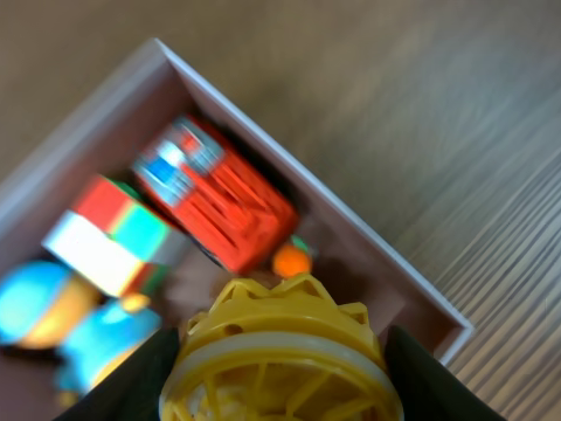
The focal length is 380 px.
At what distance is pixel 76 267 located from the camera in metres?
0.217

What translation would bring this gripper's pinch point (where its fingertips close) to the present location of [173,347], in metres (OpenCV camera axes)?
(-0.024, -0.003, -0.010)

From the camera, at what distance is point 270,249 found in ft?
0.688

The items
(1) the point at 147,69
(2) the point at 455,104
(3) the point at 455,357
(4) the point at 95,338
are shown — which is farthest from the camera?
(2) the point at 455,104

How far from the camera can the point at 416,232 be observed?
26.2 cm

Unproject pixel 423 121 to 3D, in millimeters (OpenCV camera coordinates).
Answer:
(104, -65, 274)

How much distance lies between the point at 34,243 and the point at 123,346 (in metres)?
0.078

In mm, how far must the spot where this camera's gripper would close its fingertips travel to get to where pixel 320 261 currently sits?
166

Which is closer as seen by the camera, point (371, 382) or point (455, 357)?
point (371, 382)

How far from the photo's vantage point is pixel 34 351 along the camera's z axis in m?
0.227

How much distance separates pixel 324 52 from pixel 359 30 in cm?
3.2

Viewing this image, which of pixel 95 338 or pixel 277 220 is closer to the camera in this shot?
pixel 277 220

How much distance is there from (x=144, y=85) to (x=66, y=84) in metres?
0.141

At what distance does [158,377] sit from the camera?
7.6 cm

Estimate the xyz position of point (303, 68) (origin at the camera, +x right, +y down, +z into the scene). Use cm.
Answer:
(1.7, -10.7, 28.5)

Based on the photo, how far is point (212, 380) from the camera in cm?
7.3

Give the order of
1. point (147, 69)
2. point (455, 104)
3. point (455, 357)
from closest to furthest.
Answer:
point (147, 69) < point (455, 357) < point (455, 104)

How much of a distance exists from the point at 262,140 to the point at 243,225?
4.3 cm

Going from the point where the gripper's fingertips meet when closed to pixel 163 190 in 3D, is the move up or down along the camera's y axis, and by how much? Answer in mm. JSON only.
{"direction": "up", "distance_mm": 45}

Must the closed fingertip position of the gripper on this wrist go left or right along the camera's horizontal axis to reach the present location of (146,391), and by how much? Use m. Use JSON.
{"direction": "left", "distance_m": 0.025}

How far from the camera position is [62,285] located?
222 millimetres

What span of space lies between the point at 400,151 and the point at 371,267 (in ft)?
0.282

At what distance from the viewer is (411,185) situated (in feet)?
0.877

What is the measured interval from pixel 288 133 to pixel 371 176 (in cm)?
6.7

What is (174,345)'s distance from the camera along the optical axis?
85 mm

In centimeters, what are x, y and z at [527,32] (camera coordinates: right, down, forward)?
(18.7, -13.5, 28.1)

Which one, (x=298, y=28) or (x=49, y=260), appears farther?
(x=298, y=28)
